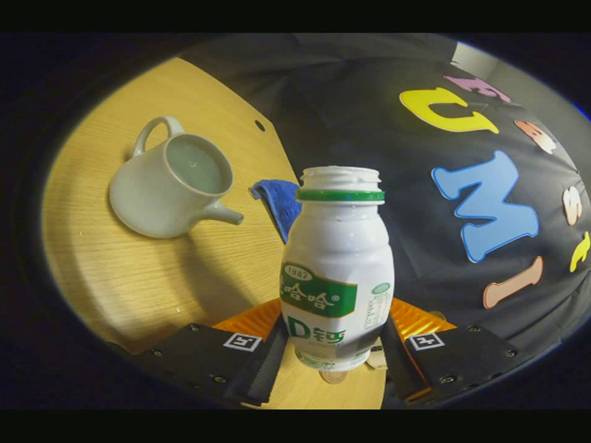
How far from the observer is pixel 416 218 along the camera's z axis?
40.9 centimetres

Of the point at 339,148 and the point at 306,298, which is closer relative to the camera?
the point at 306,298

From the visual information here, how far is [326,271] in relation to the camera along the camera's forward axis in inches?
2.87

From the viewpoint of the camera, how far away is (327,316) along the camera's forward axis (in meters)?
0.076

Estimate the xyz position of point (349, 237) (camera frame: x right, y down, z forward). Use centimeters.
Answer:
(2.2, 0.7, 7.4)

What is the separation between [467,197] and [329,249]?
54.4cm

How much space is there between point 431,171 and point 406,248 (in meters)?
0.257

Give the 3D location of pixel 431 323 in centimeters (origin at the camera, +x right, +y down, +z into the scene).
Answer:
(7.8, 6.8, 6.9)

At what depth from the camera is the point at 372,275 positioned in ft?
0.239

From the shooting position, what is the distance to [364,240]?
0.243 feet

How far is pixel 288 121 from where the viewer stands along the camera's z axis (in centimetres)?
55.1

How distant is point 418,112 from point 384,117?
13.0 cm

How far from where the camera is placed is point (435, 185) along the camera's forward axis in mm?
383

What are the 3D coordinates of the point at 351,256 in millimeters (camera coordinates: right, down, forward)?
(23, 16, 72)

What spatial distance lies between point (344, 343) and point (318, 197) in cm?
9.0

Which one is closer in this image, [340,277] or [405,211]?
[340,277]

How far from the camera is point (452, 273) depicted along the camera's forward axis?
36.2 centimetres

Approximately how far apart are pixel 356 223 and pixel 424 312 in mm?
88

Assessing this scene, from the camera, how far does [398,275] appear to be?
1.405 feet

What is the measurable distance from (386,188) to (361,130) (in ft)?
0.708

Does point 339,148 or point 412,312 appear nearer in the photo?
point 412,312
